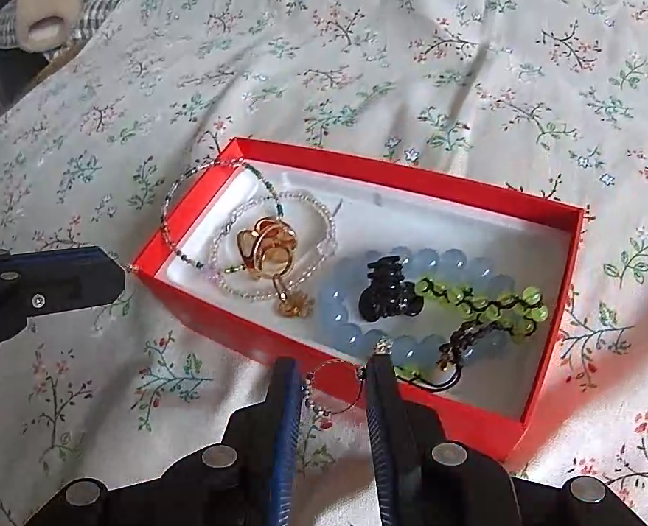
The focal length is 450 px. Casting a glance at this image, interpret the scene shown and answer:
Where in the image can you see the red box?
(547, 348)

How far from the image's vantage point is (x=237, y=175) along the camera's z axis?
0.236 metres

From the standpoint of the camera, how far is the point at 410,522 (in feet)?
0.220

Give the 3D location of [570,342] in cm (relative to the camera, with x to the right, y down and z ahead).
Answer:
(11.4, 3.8, 18.8)

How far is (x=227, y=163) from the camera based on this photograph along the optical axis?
22.5cm

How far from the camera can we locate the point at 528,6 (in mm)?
326

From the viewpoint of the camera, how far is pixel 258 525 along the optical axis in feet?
0.225

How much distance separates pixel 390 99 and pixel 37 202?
0.965 feet

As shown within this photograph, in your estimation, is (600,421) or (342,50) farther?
(342,50)

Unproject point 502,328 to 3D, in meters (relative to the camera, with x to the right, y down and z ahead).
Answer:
(0.062, 0.023, 0.149)

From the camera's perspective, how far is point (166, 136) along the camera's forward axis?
0.333 m

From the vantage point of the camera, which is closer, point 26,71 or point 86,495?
point 86,495

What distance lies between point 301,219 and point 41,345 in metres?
0.186

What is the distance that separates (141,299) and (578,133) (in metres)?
0.289

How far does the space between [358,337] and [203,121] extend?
0.771ft

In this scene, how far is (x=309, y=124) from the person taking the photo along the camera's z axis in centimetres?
30.4

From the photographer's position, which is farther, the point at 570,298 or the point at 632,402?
the point at 570,298

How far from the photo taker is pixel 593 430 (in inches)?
6.14
